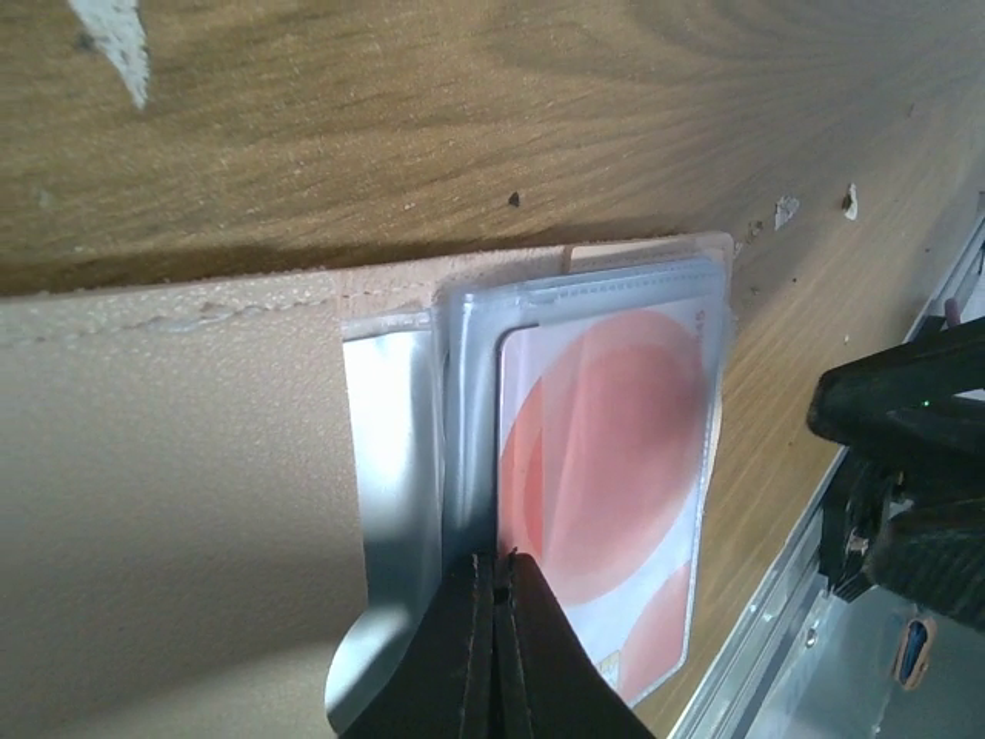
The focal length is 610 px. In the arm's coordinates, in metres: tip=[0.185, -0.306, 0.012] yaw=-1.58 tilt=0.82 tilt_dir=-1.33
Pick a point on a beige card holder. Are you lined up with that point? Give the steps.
Beige card holder: pixel (182, 539)
Spot straight below the gripper: (481, 584)
Error right in the picture ≈ -0.042 m
Error up in the picture ≈ 0.027 m
Picture right, in the arm's axes = (cos(yaw), sin(yaw)) = (cos(-1.58), sin(-1.58)) = (-0.009, -1.000)
Picture up, in the arm's axes = (-sin(yaw), cos(yaw)) = (1.000, -0.009)
Move = error right × picture right + error up × picture up = -0.042 × (-0.009, -1.000) + 0.027 × (1.000, -0.009) = (0.027, 0.042) m
Target = tip + move = (0.185, -0.306) + (0.027, 0.042) = (0.212, -0.264) m
Distance to move = √(0.027² + 0.042²) = 0.050 m
Lined up (within 0.02 m)? 0.050 ≥ 0.02, so no
